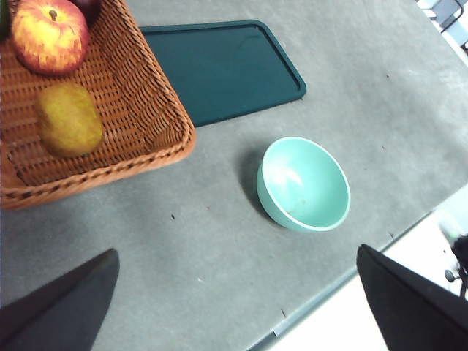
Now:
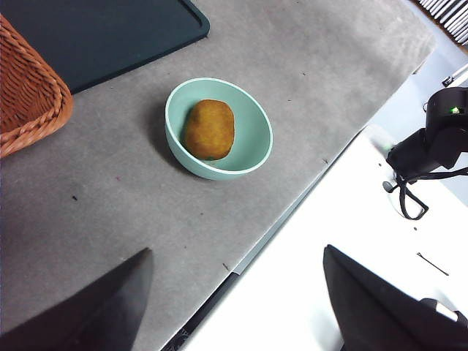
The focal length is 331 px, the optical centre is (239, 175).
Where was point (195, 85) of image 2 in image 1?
[290, 143]
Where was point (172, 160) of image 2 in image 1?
[254, 202]
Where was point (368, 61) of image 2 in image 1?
[446, 146]
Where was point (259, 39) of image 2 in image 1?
[347, 108]
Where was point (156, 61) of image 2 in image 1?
[257, 113]
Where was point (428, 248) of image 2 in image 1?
out of view
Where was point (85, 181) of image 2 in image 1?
[183, 204]
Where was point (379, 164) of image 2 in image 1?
[444, 251]
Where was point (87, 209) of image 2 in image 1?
[180, 229]
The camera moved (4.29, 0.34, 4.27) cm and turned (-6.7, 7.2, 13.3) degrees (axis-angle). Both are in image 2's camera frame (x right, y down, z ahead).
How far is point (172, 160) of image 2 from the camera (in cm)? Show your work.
Match in image 1: (254, 202)
Lens distortion: small
Corrected for the turn = (254, 202) rotated by (6.7, -7.2, -13.3) degrees = (214, 164)
Disparity in x = 214 - 172 = 42 px
Pixels from centre = 214 - 239 = -25 px
Depth = (focal length · move right - pixels from centre · move ahead) / disparity = (331 · 4.29 - (-25) · 4.27) / 42 = (1419.99 - (-106.75)) / 42 = 1526.74 / 42 = 36.4 cm
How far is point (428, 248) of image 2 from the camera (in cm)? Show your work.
Match in image 1: out of view, so can't triangulate
Depth ≈ 46.6 cm
